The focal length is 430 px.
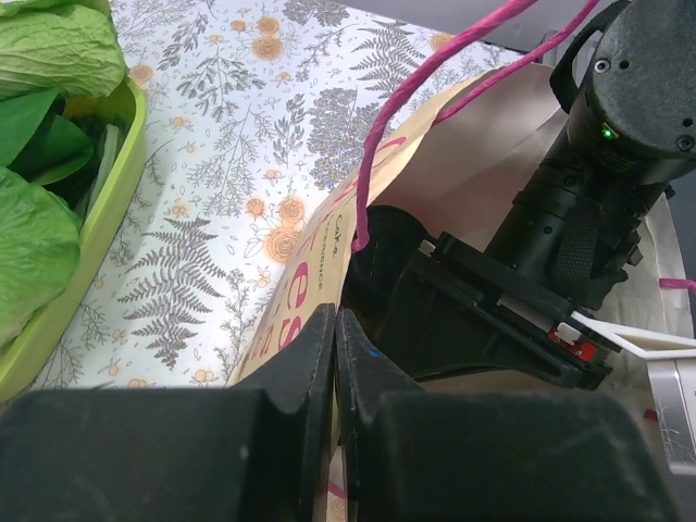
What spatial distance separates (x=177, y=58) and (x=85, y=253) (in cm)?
30.2

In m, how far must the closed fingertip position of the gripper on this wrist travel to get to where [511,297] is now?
0.094

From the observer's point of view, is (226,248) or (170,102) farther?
(170,102)

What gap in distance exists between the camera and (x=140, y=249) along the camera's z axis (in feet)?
1.426

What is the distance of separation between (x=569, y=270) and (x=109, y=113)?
45.0cm

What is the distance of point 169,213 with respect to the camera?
45.2 centimetres

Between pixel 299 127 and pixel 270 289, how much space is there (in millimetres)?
204

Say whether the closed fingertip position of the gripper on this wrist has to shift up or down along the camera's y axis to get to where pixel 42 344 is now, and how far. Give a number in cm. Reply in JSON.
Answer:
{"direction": "down", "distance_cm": 4.8}

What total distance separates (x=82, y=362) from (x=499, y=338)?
37.1 cm

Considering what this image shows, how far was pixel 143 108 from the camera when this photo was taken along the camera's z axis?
1.326 feet

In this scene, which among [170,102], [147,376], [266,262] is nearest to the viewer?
[147,376]

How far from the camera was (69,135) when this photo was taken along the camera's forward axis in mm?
367

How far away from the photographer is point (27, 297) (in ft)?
0.967

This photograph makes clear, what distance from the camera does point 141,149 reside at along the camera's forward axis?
0.425 meters

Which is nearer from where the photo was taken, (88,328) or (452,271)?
(452,271)

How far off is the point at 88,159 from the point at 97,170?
0.045ft

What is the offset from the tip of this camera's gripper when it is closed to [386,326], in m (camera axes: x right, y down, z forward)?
(0.028, 0.016, 0.088)

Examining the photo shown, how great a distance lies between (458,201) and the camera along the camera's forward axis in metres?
0.321

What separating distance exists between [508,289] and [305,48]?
1.577ft

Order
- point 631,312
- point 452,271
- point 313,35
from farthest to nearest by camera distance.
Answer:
point 313,35 > point 631,312 > point 452,271

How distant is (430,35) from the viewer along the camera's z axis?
580 mm

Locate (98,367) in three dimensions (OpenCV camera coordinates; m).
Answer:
(-0.223, 0.094, 0.390)

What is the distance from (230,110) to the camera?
508mm

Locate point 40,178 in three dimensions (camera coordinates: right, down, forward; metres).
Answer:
(-0.265, -0.076, 0.374)

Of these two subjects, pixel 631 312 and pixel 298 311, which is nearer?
pixel 298 311

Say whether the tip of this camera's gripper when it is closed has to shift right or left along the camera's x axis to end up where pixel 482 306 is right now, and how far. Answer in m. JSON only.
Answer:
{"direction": "right", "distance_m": 0.069}

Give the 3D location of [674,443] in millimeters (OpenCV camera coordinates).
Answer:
(126, 67, 159)
